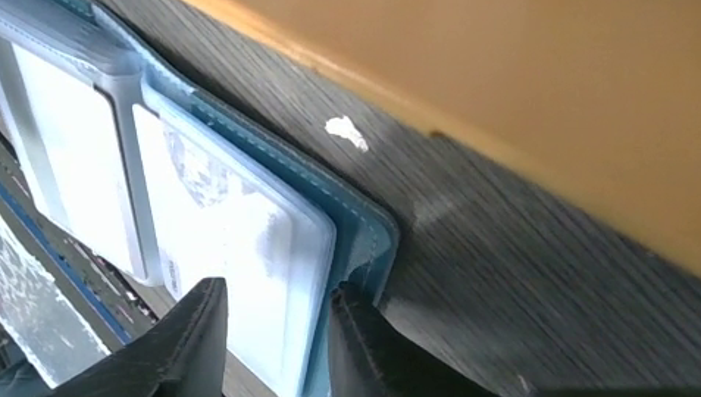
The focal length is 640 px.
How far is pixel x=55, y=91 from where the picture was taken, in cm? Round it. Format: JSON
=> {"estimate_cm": 16}
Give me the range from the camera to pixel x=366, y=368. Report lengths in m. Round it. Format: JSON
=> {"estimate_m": 0.09}
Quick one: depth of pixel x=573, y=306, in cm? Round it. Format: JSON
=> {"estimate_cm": 11}
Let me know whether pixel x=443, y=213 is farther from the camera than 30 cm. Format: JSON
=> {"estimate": false}
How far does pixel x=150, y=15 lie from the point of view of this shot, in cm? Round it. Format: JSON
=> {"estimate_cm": 15}
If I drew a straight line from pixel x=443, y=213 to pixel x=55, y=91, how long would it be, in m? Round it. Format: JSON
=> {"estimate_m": 0.11}
